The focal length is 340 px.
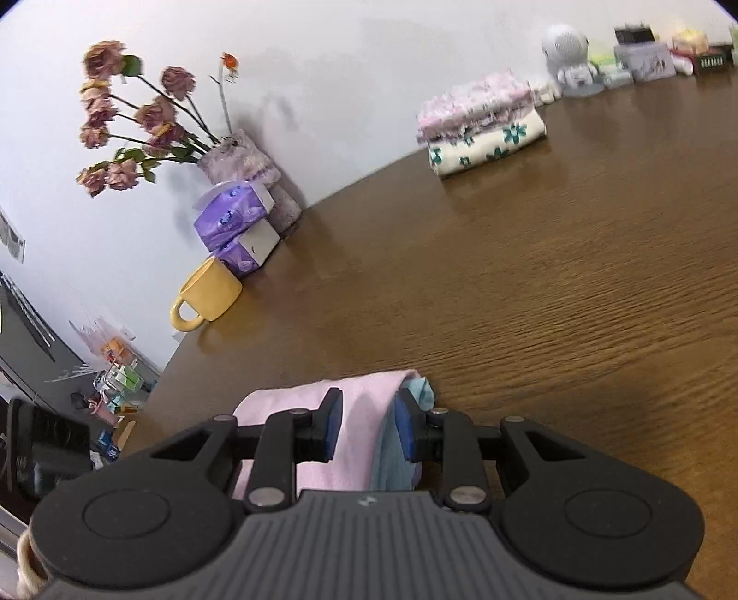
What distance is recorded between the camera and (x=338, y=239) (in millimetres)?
490

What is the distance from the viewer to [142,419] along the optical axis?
0.468 meters

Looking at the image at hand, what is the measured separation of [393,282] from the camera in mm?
325

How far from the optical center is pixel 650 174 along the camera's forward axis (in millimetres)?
215

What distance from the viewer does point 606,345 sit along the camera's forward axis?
15.8 centimetres

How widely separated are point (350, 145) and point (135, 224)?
0.781 m

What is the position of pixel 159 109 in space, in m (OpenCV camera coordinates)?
(-0.375, -0.365, 0.455)

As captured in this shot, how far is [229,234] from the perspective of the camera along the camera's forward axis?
0.574 m

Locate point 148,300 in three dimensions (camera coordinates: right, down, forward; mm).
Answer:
(-888, -50, 1187)

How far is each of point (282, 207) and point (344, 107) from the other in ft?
0.808

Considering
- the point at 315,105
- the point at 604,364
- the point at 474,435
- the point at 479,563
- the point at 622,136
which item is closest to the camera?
the point at 479,563

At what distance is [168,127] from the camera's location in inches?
19.05

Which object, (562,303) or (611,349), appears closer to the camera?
(611,349)

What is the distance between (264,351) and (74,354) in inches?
104.10

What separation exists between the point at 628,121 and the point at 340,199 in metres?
0.514

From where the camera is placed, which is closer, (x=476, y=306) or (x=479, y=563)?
(x=479, y=563)

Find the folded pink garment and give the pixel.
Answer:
[355,443]

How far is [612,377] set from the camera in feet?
0.473
